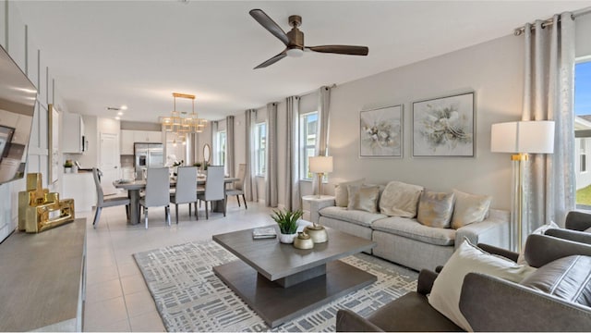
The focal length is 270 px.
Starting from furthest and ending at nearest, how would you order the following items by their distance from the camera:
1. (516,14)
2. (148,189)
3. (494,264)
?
(148,189), (516,14), (494,264)

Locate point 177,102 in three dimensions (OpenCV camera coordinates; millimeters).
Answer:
(-2757, -1503, 6387)

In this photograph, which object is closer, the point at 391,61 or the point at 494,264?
the point at 494,264

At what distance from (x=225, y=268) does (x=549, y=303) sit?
253 centimetres

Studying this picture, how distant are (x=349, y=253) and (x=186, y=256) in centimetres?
210

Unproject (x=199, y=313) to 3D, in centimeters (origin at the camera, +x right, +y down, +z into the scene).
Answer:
(-75, 114, 212)

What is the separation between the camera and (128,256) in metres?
3.33

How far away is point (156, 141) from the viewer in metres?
10.0

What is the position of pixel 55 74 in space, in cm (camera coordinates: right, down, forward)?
(-369, -141, 420)

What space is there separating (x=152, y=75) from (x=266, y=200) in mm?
3671

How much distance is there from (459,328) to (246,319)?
4.63 feet

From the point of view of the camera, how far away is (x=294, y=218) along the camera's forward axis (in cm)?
254

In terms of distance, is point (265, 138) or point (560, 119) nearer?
point (560, 119)

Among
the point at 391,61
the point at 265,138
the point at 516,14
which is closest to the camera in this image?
the point at 516,14

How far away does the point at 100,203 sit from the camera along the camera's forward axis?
15.2 feet

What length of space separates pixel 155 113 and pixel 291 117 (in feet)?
14.7

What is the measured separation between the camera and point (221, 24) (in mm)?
2695

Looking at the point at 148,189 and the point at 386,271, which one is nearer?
the point at 386,271

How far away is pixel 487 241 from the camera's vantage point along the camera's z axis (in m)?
2.62

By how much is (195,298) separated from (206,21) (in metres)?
2.54

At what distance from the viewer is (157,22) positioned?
265 cm

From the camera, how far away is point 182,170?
5070 mm

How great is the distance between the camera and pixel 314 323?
78.2 inches
